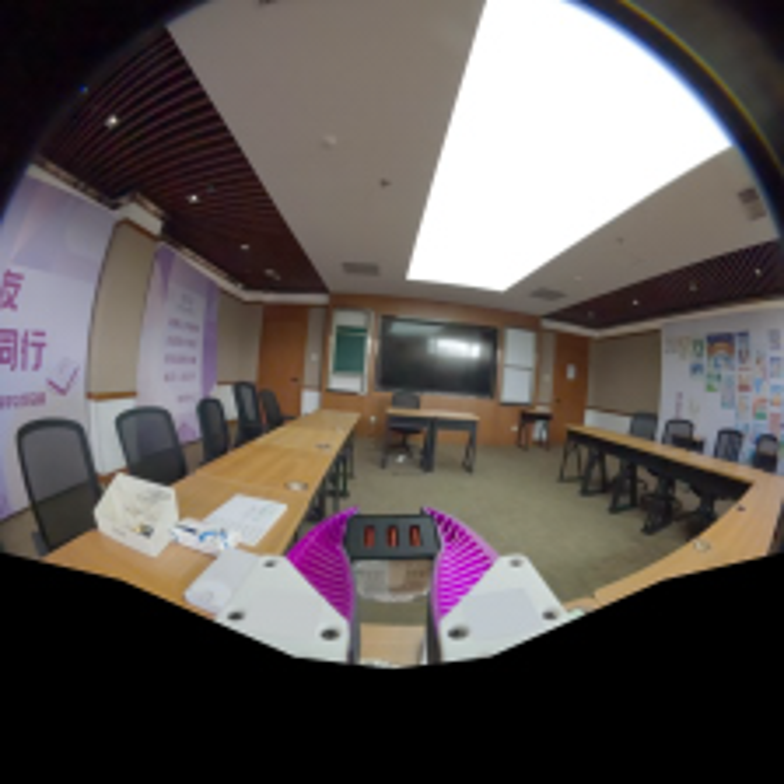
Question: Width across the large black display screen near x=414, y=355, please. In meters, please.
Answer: roughly 1.256 m

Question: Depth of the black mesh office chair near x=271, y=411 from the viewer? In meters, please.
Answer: roughly 3.063 m

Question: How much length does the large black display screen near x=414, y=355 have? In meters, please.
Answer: roughly 2.233 m

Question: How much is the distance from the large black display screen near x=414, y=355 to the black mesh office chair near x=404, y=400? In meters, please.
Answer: roughly 1.233 m

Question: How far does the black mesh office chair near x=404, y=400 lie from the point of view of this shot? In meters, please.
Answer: roughly 4.731 m

